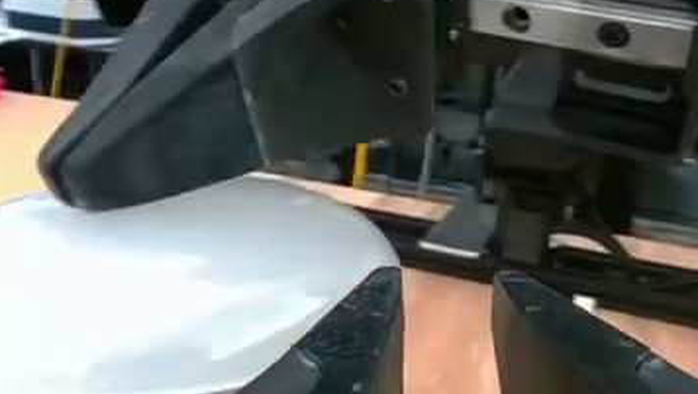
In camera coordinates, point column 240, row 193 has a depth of 143 mm.
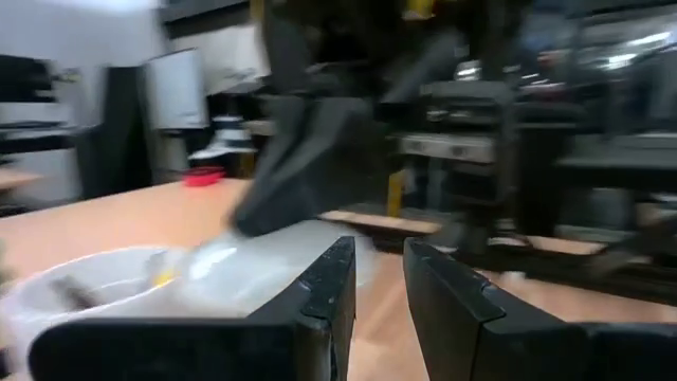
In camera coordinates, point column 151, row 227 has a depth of 794 mm.
